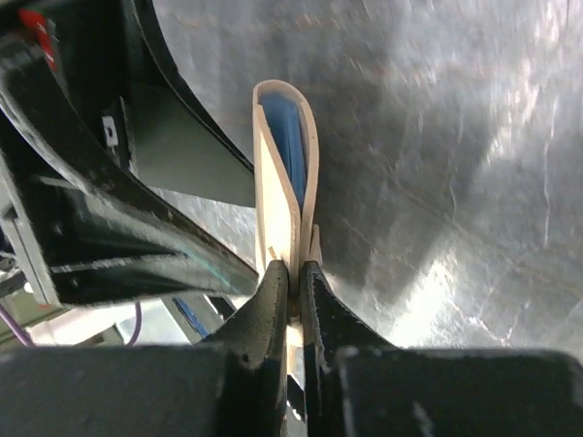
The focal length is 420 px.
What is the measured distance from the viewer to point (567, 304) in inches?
4.80

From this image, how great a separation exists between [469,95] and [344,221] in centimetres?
8.3

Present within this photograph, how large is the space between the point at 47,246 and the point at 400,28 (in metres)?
0.144

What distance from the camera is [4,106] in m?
0.123

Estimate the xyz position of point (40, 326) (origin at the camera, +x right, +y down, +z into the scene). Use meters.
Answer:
(-0.552, 0.237, 0.925)

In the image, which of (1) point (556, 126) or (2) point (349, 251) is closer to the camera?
(1) point (556, 126)

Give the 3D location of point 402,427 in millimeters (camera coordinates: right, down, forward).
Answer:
(8, 15, 29)

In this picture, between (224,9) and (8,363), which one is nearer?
(8,363)

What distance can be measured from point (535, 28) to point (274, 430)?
111mm

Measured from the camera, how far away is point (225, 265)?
17.3 centimetres

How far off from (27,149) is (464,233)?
0.485 ft

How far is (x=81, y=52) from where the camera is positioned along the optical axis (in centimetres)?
16.6

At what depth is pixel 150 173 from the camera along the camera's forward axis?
0.228 meters

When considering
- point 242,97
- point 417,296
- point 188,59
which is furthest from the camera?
point 188,59

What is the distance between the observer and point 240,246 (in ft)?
0.960

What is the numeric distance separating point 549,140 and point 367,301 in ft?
0.370

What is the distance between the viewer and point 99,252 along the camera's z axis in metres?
0.161

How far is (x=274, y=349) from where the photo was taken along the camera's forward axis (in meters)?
0.074

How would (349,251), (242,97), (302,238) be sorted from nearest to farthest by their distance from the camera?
(302,238)
(349,251)
(242,97)

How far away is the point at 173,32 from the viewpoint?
262 millimetres

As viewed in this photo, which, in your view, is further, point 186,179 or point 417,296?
point 186,179

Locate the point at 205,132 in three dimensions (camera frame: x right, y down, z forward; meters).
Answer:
(-0.044, -0.044, 0.213)

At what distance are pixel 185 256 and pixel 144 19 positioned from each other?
10.8 cm
